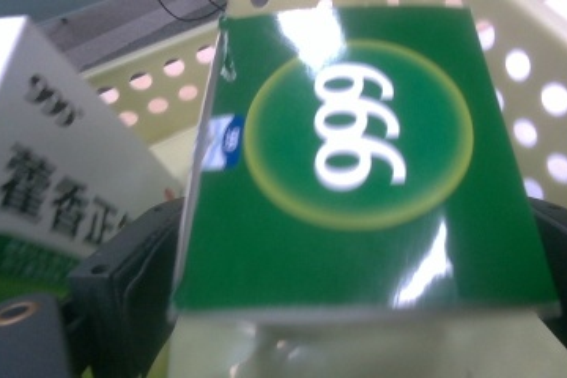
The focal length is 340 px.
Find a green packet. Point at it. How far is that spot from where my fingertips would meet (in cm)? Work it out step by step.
Where the fingertips would meet: pixel (345, 211), depth ≈ 11.4 cm
Green packet: pixel (359, 219), depth ≈ 7.1 cm
Ahead = object depth - fingertip depth = 7.1 - 11.4 = -4.3 cm
Right of the fingertips ≈ -0.1 cm
Down from the fingertips ≈ -0.1 cm
Straight-line distance = sqrt(ahead^2 + right^2 + down^2) = sqrt((-4.3)^2 + (-0.1)^2 + (-0.1)^2) = 4.3 cm
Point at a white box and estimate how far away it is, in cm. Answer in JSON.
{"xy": [76, 177], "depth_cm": 9.1}
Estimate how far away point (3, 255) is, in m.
0.069
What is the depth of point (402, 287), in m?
0.066
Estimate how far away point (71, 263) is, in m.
0.087
